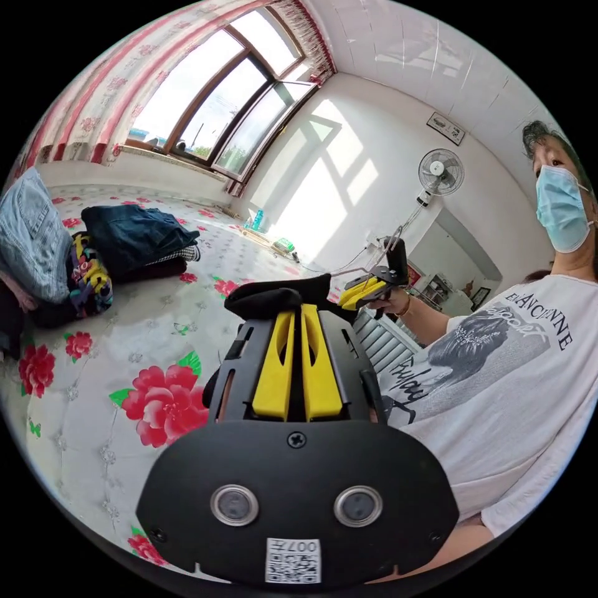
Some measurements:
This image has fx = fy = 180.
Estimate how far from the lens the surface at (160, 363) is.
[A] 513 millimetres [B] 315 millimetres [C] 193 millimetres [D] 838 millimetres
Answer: B
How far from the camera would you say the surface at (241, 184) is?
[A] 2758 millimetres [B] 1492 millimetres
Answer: B
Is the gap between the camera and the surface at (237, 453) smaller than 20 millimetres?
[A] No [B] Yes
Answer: A
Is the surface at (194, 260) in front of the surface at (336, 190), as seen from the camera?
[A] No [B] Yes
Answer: B
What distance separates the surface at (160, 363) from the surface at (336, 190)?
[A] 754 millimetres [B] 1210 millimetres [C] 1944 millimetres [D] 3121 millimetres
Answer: C
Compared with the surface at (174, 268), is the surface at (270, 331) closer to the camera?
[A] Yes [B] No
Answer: A
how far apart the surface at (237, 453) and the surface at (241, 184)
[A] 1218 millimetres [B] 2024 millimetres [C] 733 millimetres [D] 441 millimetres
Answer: B
